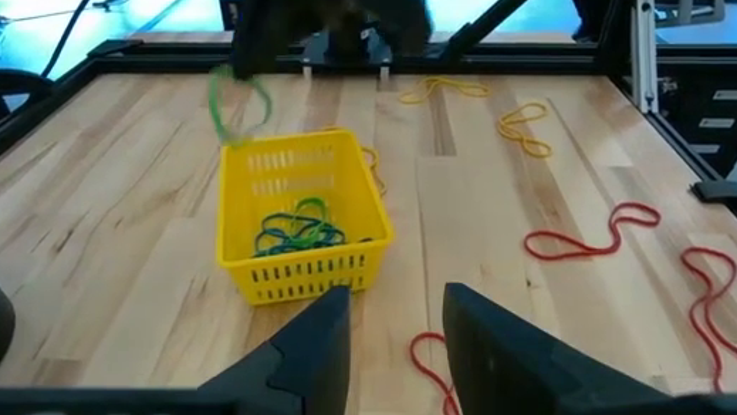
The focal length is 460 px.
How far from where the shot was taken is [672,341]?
0.302 meters

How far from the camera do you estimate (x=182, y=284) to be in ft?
1.118

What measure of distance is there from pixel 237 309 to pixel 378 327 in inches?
3.98

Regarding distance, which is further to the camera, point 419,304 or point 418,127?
point 418,127

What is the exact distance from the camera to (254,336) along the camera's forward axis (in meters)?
0.305

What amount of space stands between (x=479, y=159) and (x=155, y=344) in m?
0.344

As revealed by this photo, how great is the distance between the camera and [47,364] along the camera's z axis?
0.285 meters

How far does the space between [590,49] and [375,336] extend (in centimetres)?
58.4

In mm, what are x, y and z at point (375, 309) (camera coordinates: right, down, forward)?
(5, 72, 324)

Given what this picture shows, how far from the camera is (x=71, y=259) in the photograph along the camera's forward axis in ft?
1.189

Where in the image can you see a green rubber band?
(235, 100)

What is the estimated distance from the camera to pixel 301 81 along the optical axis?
0.643m

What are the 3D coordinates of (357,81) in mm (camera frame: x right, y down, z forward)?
(-16, -172, 638)

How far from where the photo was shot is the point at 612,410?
49mm

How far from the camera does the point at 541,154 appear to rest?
0.490m

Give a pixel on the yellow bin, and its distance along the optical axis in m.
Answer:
[300, 221], 0.396 m

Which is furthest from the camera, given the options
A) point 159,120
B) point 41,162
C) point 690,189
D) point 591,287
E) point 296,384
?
point 159,120

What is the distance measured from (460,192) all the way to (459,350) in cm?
35.1

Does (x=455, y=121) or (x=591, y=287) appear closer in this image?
(x=591, y=287)
